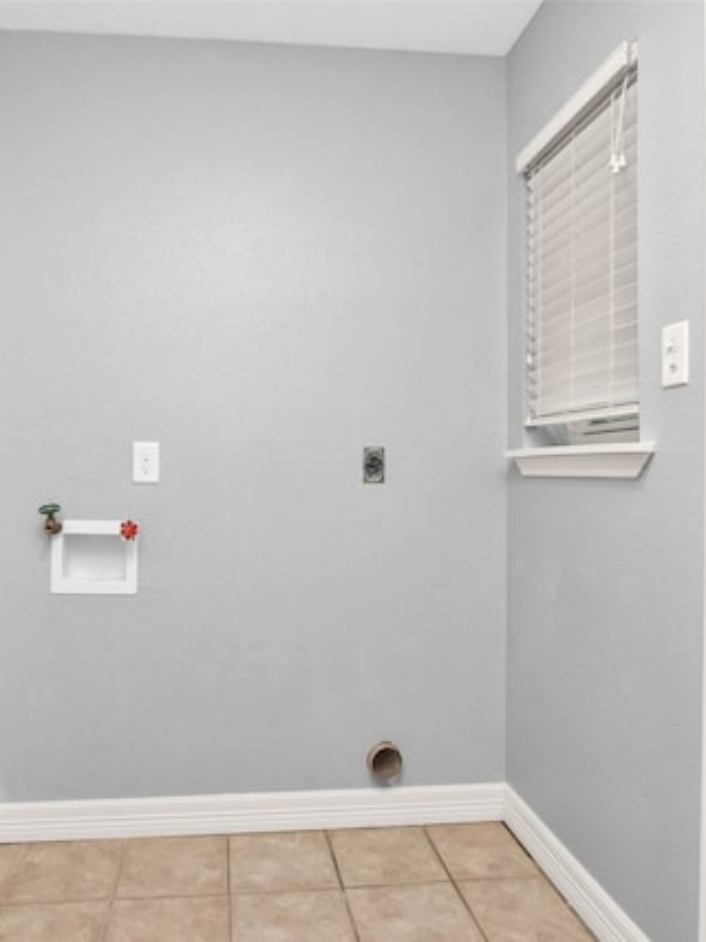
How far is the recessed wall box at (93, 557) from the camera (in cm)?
216.8
